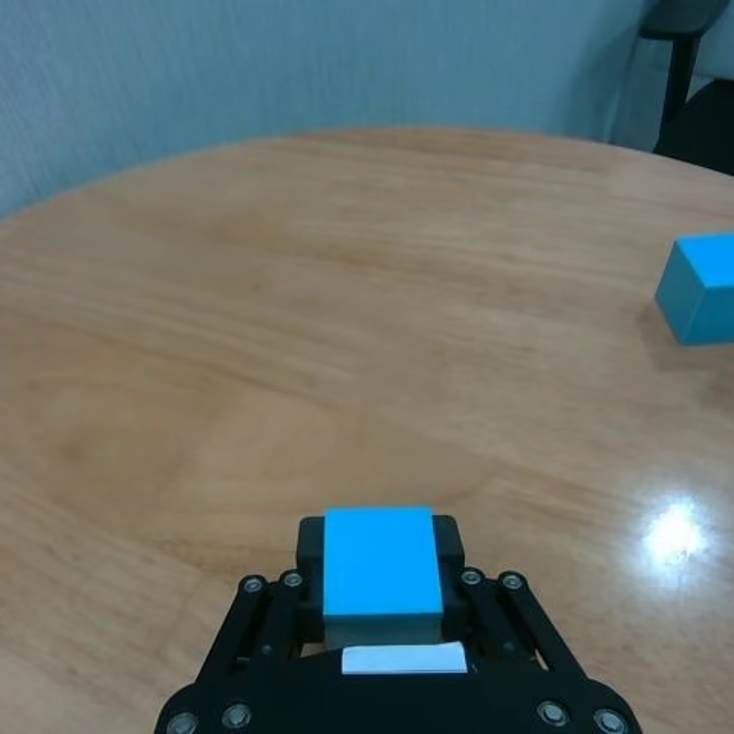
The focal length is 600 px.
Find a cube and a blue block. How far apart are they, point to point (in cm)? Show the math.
Cube: at (383, 589), depth ≈ 14.7 cm
Blue block: at (722, 283), depth ≈ 21.3 cm
Difference in the image plane ≈ 15.3 cm
Depth difference = 21.3 - 14.7 = 6.6 cm
Total distance = √(difference in the image plane² + depth difference²) = √(15.3² + 6.6²) = 16.7 cm
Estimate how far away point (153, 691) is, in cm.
17.1
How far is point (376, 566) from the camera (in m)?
0.153
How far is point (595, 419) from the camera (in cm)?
21.6
